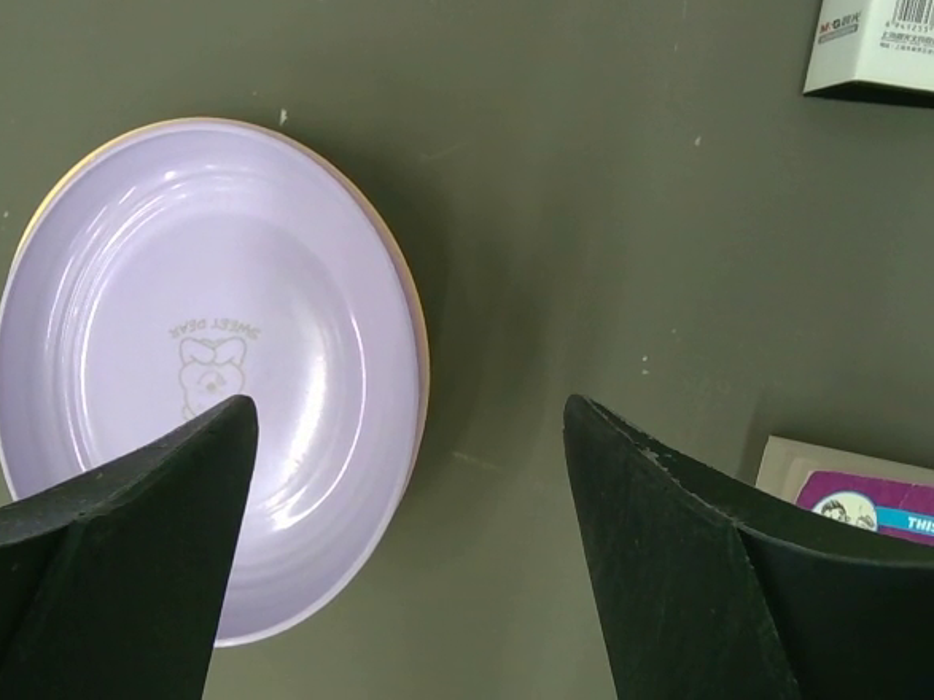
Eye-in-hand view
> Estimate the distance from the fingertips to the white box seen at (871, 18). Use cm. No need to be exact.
approximately 19 centimeters
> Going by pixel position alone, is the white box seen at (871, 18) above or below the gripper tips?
above
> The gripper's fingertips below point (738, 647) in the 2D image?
no
